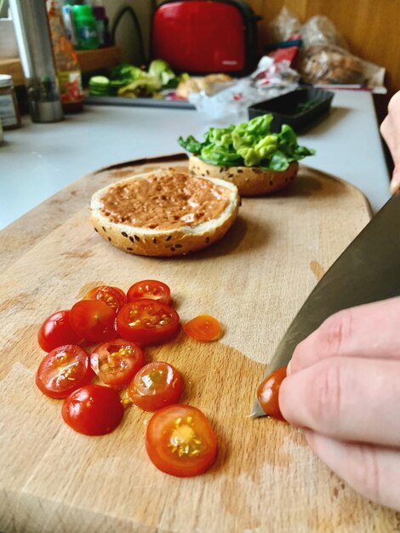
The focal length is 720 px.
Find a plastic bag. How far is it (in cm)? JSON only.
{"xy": [248, 90], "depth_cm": 84.7}
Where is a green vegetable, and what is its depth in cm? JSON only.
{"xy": [248, 145], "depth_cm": 58.5}
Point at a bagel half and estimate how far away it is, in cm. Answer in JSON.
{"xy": [160, 211], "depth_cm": 51.2}
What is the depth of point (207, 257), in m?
0.496
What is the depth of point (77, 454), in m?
0.361
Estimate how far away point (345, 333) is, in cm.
33.9
